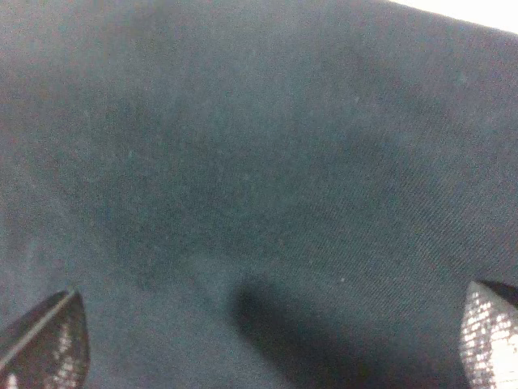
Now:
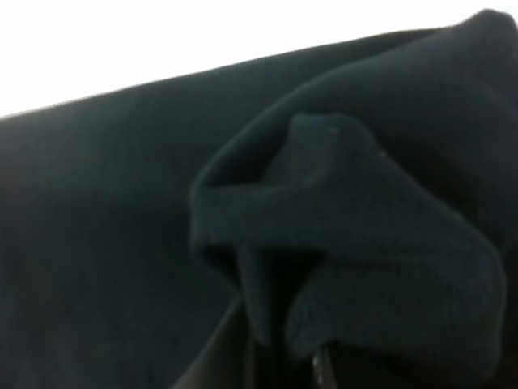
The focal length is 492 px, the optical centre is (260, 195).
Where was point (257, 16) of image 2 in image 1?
out of view
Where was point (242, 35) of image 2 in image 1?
out of view
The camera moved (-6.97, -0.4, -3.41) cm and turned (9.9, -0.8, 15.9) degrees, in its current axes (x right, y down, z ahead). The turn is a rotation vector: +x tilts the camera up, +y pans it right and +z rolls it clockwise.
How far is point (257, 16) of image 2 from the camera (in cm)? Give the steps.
In image 1: out of view, so can't triangulate
Estimated depth ~ 18.7 cm
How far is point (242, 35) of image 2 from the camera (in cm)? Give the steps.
In image 1: out of view, so can't triangulate
Estimated depth ~ 19.0 cm
